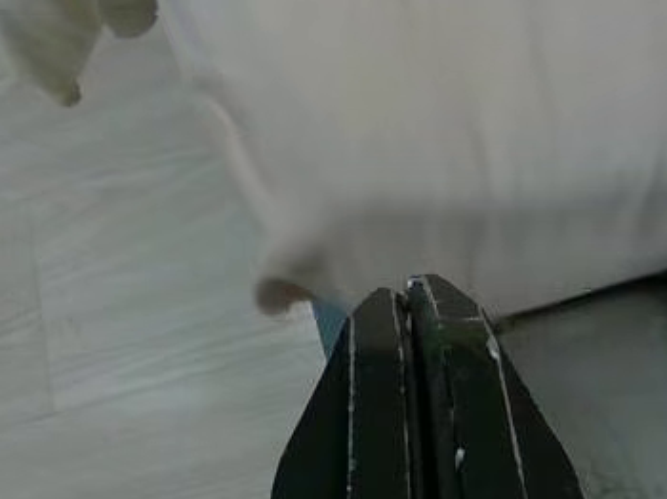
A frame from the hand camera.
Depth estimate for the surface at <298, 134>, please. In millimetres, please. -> 195mm.
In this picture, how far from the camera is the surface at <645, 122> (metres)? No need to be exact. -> 0.17m.
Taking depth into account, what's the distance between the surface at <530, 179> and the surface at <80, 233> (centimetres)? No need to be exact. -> 58cm.
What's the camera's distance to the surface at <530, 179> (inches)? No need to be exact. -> 7in.
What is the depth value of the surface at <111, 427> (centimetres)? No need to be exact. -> 67cm.
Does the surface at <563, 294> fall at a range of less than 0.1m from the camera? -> No.
